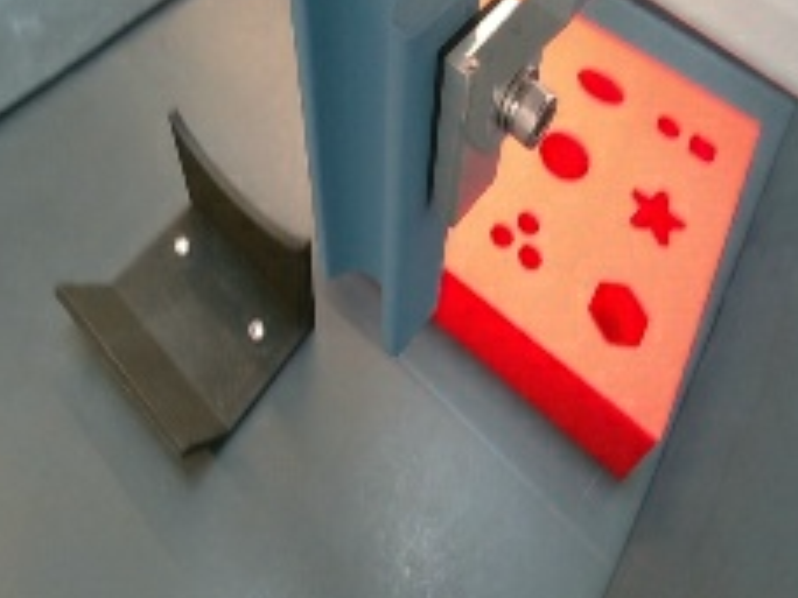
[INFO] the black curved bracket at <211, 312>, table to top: 6.0cm
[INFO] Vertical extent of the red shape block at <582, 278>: 5.0cm
